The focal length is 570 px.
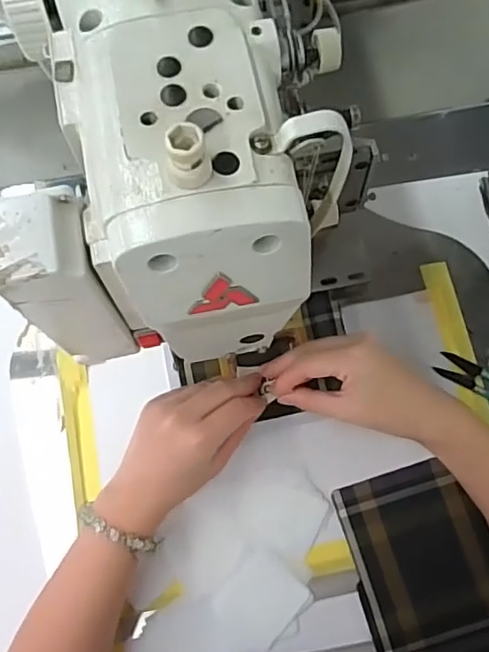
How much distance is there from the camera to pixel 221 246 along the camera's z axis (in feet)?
0.90

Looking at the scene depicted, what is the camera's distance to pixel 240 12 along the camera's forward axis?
0.30 m

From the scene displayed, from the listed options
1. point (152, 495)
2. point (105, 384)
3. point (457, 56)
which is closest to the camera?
point (152, 495)

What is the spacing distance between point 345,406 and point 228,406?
3.43 inches

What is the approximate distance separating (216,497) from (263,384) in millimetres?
104

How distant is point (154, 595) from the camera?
0.44 meters

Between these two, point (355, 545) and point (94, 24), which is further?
point (355, 545)

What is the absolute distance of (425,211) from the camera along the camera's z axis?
55.1cm

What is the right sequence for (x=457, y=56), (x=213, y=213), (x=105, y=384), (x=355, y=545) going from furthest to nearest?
(x=457, y=56)
(x=105, y=384)
(x=355, y=545)
(x=213, y=213)

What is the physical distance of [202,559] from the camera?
445 millimetres

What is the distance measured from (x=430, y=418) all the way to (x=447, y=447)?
0.090 feet

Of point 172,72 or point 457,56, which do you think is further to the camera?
point 457,56

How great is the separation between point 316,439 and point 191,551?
0.453ft

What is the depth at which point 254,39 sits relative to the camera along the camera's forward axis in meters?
0.30

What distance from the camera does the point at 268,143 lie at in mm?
276

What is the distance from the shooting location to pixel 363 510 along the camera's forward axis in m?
0.45

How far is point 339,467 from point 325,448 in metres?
0.02

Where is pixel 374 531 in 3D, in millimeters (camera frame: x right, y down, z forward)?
(106, 168, 447)

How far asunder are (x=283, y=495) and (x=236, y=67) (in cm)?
31.8

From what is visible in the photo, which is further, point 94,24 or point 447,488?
point 447,488

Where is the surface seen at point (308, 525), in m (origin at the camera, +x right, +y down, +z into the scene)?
(0.052, 0.164, 0.452)

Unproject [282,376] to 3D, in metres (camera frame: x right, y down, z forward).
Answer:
(0.029, 0.040, 0.431)

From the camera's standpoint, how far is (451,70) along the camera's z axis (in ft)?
2.04
